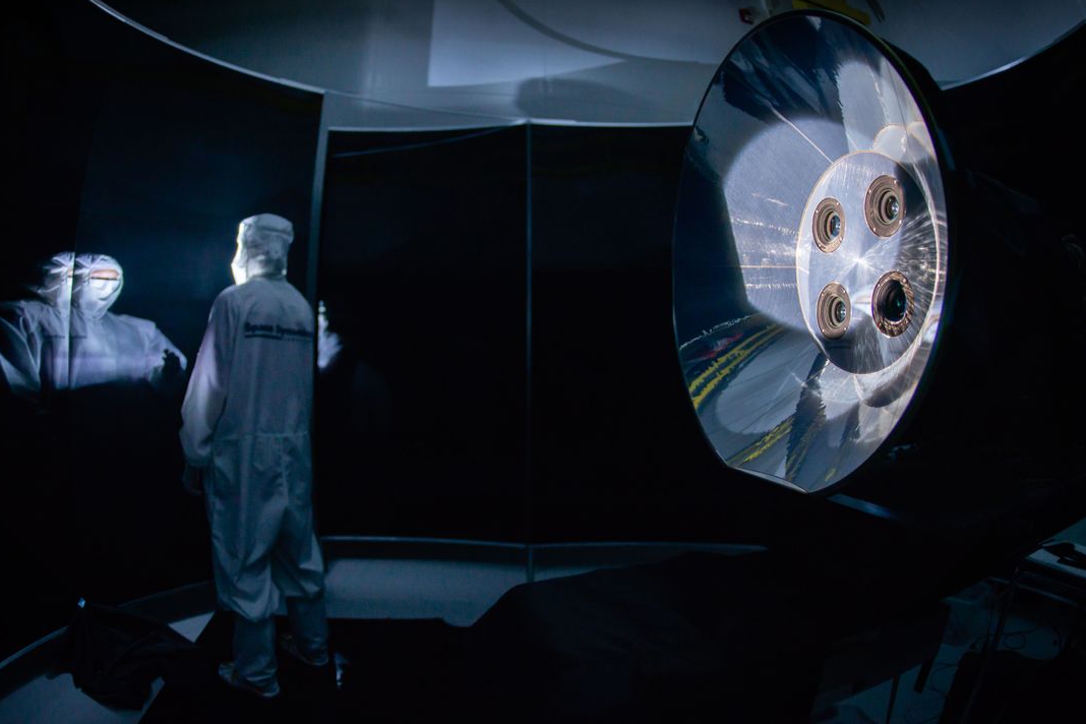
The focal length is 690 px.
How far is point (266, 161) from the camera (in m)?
2.929
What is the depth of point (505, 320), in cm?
333.6
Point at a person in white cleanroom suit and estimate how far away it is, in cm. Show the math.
Location: (257, 456)
Edge pixels: (249, 218), (269, 695)
Apparent span = sqrt((269 - 249)^2 + (695 - 218)^2) = 477 px
Real span: about 176.0 cm
Depth = focal length * real span / apparent span = 690 * 176.0 / 477 = 254.6 cm
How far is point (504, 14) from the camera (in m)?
3.122
